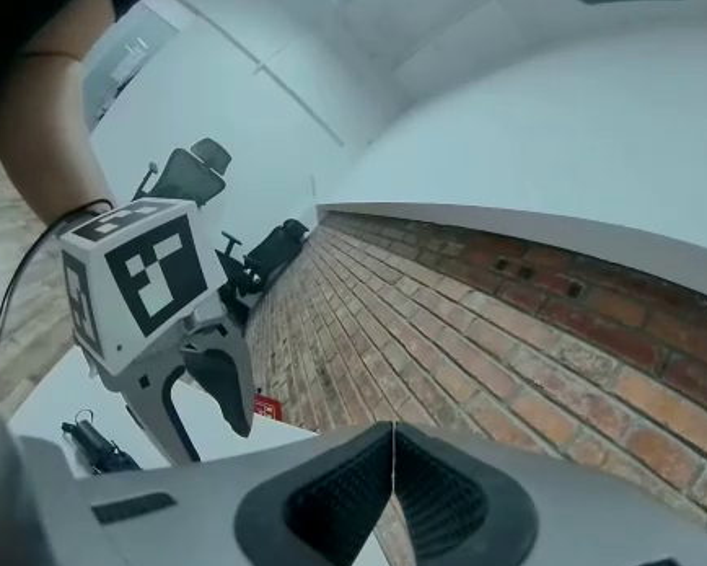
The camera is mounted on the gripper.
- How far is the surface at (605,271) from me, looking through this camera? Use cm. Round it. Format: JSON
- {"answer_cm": 32}
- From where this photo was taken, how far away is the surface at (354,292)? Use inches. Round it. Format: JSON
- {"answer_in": 41}
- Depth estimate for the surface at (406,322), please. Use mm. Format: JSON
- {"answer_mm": 680}
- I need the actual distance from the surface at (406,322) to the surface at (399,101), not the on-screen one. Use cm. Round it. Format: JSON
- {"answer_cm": 306}
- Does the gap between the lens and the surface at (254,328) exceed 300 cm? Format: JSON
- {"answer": false}
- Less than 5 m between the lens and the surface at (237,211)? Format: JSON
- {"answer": true}
